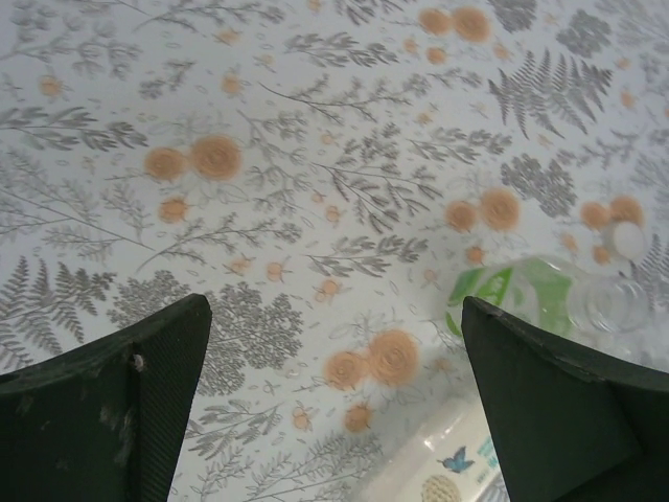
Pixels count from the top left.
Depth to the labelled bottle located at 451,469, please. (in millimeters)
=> 274 mm, roughly.
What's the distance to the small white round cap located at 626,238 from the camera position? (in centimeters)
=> 39.8 cm from the camera.
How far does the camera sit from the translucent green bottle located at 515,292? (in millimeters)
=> It's about 263 mm away.
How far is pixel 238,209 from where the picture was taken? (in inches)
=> Pixel 238,209 sits about 13.2 in away.
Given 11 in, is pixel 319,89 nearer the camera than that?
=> Nope.
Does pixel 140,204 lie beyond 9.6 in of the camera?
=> Yep.
